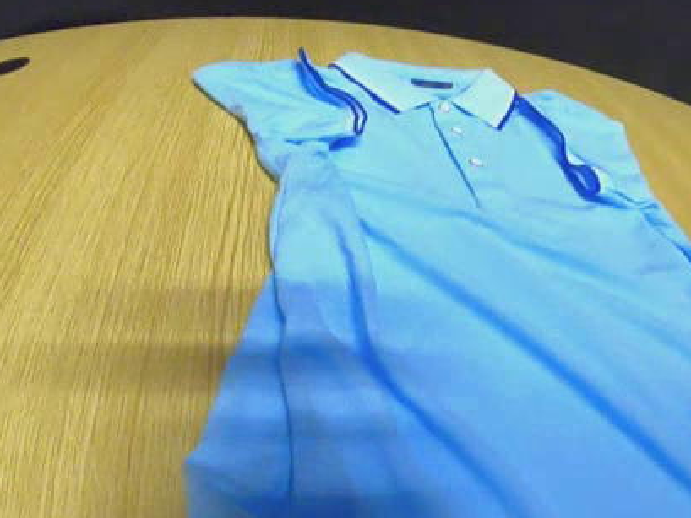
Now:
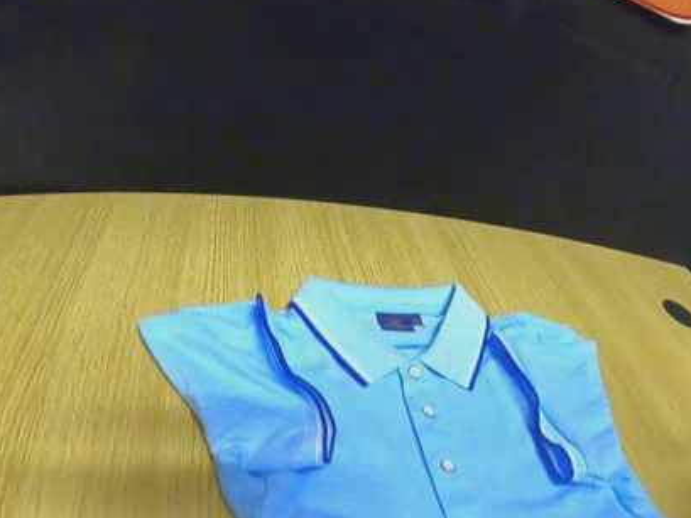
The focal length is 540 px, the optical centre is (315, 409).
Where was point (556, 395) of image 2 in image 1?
[584, 144]
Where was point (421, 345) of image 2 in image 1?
[451, 95]
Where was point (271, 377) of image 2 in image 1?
[308, 95]
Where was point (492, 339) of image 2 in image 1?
[521, 103]
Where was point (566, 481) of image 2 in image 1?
[594, 195]
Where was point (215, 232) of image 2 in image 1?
[265, 35]
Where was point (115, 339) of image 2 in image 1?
[171, 87]
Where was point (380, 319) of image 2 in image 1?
[414, 81]
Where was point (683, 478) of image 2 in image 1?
out of view
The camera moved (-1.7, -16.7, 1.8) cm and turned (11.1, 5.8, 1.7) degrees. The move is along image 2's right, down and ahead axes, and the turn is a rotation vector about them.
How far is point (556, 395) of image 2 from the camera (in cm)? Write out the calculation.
Match in image 1: (584, 144)
Lens distortion: too large to triangulate
Depth by eye ≈ 39.9 cm
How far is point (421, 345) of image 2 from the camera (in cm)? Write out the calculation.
Match in image 1: (451, 95)
Lens distortion: too large to triangulate
Depth by eye ≈ 42.6 cm
